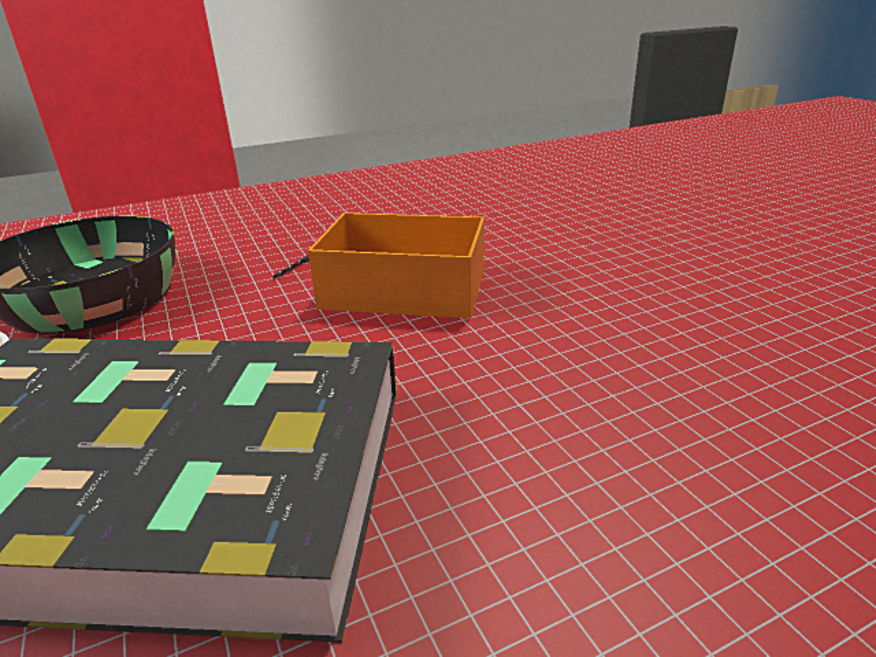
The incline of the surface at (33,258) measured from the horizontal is 72 deg.
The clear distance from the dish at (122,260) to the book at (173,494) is 4.8 cm.
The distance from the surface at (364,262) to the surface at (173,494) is 18.5 cm.
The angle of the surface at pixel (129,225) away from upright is 7 deg.
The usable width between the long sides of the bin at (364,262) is 6.3 cm.
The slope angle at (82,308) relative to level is 72 deg.
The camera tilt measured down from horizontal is 30 deg.
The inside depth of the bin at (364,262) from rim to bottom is 3.7 cm.
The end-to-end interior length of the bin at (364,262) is 9.3 cm.
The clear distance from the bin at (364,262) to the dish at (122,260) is 9.7 cm.
